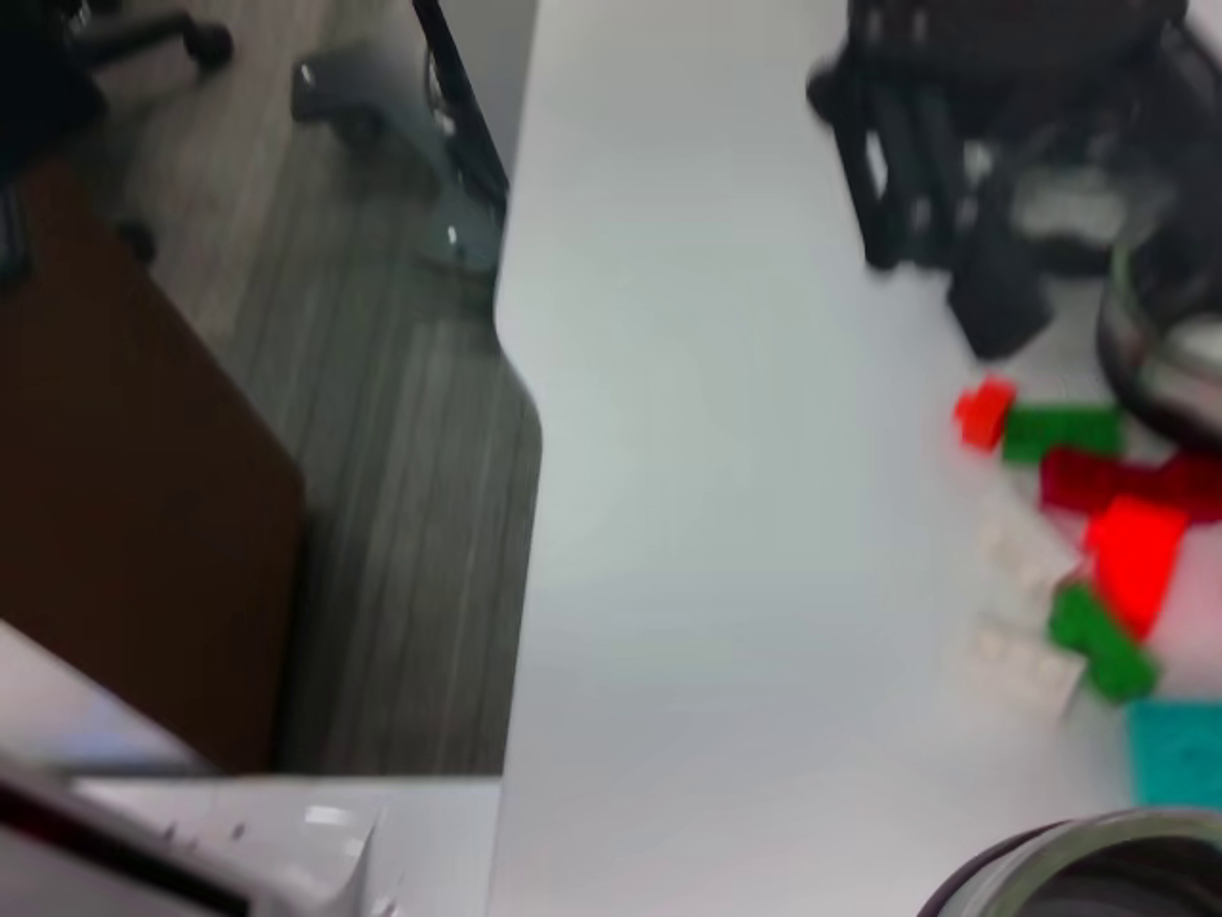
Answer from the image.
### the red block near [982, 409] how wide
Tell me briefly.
Somewhere near 14mm.

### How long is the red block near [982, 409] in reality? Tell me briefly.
close to 21mm

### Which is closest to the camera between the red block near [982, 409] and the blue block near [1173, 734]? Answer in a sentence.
The blue block is in front.

